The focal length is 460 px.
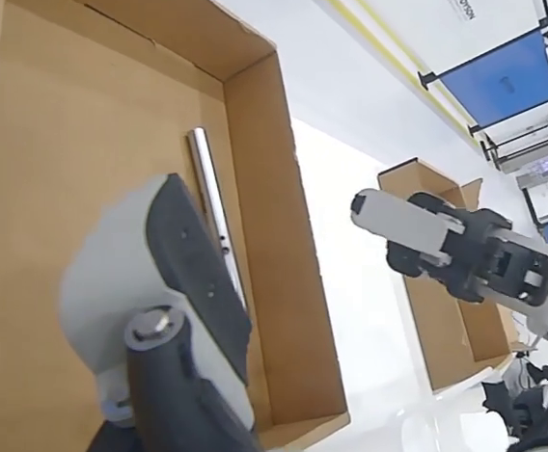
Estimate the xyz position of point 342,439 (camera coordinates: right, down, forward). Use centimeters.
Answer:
(6.3, 20.1, 44.3)

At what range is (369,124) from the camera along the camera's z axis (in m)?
2.250

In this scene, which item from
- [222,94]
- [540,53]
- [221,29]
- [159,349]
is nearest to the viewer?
[159,349]

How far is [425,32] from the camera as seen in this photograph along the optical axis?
2.779m

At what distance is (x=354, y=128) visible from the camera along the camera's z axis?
6.857 ft

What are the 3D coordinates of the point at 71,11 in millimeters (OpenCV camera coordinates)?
(-143, -154, 360)

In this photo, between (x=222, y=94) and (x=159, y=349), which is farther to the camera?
(x=222, y=94)

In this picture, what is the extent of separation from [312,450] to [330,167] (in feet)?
1.078

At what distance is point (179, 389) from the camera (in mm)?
81

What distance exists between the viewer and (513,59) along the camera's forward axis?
116.84 inches

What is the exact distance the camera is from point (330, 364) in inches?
13.85

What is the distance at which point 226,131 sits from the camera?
0.438 metres

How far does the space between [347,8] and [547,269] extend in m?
2.633

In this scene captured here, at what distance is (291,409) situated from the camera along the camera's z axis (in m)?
0.366

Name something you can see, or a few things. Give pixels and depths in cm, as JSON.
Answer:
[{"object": "rod", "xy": [209, 189], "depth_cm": 38.4}]

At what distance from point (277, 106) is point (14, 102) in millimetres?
185

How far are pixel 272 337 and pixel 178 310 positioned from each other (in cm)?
30.7

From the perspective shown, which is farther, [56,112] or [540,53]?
[540,53]
